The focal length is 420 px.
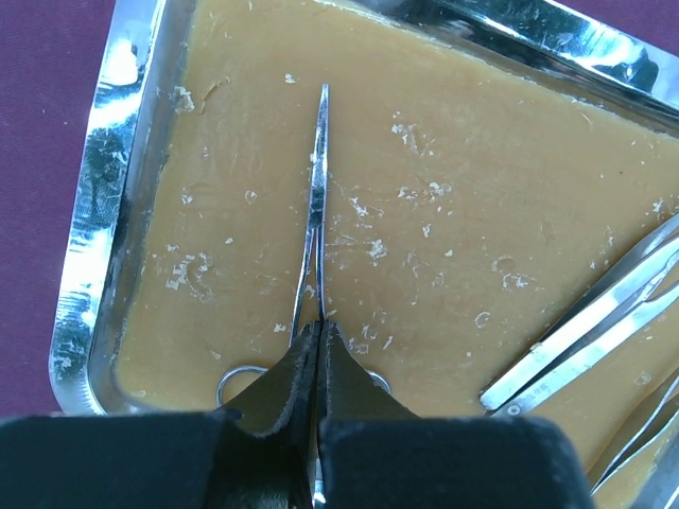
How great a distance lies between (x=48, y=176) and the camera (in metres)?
0.14

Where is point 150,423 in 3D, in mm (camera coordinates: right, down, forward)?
(-16, 14, 33)

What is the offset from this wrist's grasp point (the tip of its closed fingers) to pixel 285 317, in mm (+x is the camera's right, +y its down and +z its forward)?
(-14, -3, 2)

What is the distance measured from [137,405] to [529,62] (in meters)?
0.18

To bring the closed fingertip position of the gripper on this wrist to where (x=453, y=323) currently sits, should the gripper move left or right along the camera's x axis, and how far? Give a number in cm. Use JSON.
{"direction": "right", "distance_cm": 4.8}

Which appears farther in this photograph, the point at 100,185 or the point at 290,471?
the point at 100,185

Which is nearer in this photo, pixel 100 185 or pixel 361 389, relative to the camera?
pixel 361 389

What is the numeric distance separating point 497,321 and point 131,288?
0.13 m

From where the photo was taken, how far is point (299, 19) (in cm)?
12.4

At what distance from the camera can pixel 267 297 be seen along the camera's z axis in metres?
0.15

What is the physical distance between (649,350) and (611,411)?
0.097ft

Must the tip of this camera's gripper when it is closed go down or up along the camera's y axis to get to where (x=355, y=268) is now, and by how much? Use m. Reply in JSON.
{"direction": "up", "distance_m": 0.021}

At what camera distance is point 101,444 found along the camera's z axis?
0.03 meters

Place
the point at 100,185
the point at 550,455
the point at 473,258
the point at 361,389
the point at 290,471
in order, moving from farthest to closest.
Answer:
the point at 473,258 > the point at 100,185 > the point at 361,389 > the point at 290,471 > the point at 550,455

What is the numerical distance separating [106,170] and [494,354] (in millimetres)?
148

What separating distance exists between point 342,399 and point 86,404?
0.381 feet

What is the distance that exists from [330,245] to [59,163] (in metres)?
0.09

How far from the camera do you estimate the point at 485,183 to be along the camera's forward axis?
5.54 inches

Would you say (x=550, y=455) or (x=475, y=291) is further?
(x=475, y=291)

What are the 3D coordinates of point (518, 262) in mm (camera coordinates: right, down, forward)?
(62, 2, 149)

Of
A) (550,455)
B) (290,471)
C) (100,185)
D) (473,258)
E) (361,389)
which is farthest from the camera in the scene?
(473,258)

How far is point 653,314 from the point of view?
154mm

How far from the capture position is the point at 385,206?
14.1cm

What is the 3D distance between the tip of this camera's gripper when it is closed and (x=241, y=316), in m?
0.03

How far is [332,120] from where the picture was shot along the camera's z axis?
132 mm

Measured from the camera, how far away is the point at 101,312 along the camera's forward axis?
0.455 ft

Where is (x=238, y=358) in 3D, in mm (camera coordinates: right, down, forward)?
(-40, 37, 153)
